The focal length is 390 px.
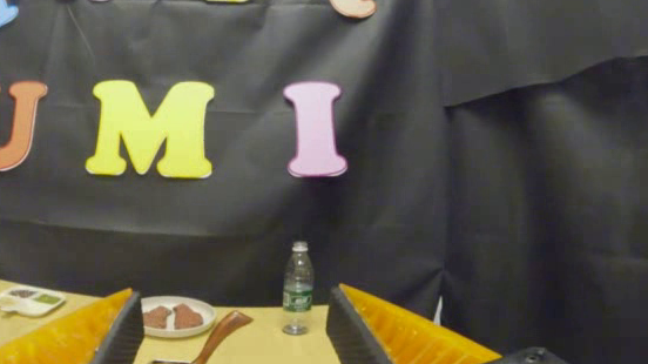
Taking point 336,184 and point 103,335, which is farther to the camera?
point 336,184

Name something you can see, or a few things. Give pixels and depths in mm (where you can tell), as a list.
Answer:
- small dish (26, 300): 631 mm
- water bottle (297, 285)
- wooden spoon (207, 351): 403 mm

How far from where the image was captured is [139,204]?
2.992 ft

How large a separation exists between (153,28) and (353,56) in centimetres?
59.6

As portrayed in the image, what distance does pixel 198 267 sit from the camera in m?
0.962

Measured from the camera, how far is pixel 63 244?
83.4 centimetres

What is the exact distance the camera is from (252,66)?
1.008 metres

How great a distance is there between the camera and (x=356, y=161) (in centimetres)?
108.9

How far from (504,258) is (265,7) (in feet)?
3.472

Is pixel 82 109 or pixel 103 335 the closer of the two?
pixel 103 335

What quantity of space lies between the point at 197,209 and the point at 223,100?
1.143 feet

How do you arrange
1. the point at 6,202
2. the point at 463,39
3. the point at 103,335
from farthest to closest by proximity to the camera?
the point at 463,39 > the point at 6,202 > the point at 103,335

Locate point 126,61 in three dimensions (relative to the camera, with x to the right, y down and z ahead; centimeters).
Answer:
(-54.0, -38.1, 89.6)

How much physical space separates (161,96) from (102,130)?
0.646 feet

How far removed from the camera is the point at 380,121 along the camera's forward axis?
1110 mm

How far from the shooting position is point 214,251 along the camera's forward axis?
0.972 metres

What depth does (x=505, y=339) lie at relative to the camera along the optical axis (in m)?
0.853

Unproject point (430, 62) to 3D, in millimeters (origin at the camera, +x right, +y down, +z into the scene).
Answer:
(357, -412, 1122)
